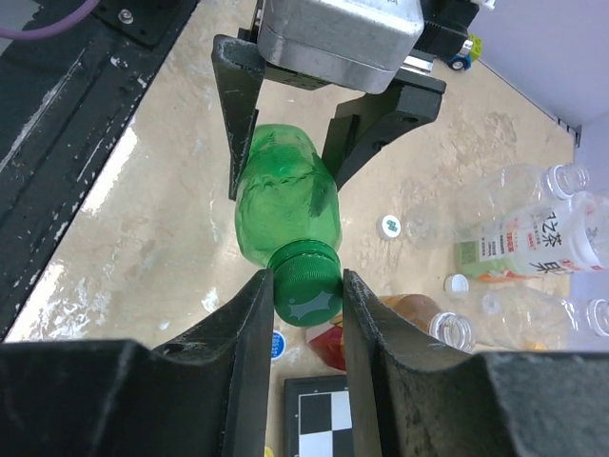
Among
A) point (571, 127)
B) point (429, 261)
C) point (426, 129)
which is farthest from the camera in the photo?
point (571, 127)

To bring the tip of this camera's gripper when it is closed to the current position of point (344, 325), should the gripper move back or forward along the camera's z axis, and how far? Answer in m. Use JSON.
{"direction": "back", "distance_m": 0.024}

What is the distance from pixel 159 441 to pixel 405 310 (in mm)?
259

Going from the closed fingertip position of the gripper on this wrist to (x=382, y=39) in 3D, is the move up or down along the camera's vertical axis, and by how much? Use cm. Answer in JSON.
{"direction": "up", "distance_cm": 7.0}

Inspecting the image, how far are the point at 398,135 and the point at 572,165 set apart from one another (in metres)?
0.228

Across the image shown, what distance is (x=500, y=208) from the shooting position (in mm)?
377

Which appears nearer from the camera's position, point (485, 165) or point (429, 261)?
point (429, 261)

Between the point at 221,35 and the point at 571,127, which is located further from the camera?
the point at 571,127

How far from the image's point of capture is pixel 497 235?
46.4cm

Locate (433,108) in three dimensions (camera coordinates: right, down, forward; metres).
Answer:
(0.054, -0.056, 0.165)

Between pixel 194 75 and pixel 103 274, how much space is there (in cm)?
23.1

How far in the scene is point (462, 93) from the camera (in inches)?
24.12

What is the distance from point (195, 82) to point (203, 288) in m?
0.224

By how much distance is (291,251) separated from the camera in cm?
15.4

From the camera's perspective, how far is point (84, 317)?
315mm

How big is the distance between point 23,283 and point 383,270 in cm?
36.1

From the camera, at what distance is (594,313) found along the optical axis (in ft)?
1.039

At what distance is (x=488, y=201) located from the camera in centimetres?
38.4

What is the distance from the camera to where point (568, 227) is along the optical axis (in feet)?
1.280

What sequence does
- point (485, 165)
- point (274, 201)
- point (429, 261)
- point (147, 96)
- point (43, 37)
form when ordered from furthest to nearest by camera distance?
point (485, 165) > point (429, 261) > point (147, 96) > point (43, 37) > point (274, 201)

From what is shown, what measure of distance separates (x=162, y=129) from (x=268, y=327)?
12.75 inches

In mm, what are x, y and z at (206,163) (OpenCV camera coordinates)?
(-110, -74, 393)

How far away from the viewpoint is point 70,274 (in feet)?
1.041

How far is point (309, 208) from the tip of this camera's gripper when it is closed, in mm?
41

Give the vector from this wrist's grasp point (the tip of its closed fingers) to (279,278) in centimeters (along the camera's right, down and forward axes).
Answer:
(-1.1, -0.1, -0.3)

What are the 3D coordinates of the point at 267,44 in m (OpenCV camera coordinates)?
(-0.012, -0.052, 0.102)

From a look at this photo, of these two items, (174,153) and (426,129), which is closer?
(174,153)
